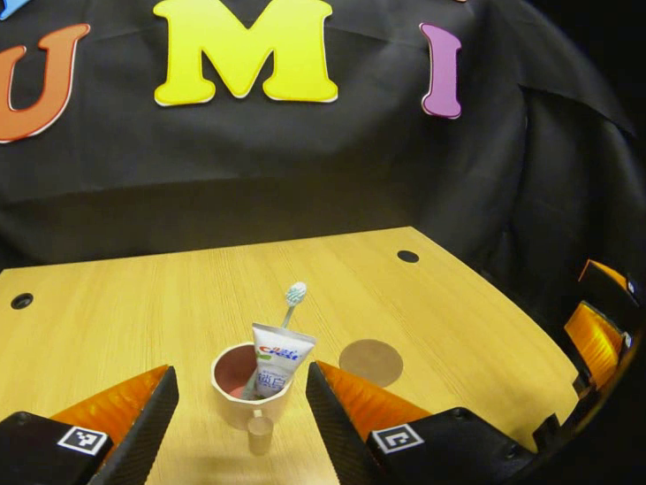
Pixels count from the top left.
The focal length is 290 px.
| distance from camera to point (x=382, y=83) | 489 mm |
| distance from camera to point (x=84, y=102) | 303 mm |
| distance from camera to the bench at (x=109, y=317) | 319 mm |
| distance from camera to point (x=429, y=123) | 572 mm |
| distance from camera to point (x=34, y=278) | 335 mm |
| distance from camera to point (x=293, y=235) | 596 mm |
